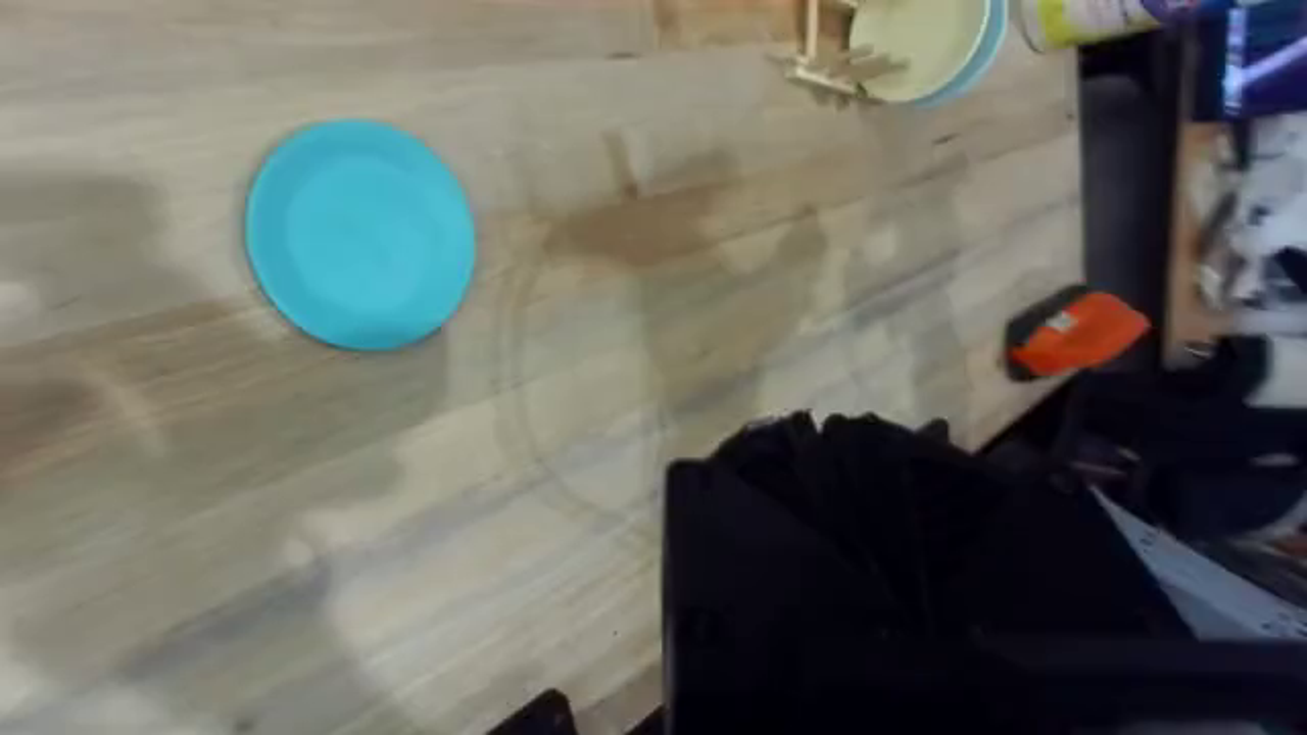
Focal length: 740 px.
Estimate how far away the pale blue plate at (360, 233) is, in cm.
36.8
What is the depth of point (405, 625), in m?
0.412
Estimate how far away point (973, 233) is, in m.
0.796
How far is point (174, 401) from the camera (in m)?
0.333
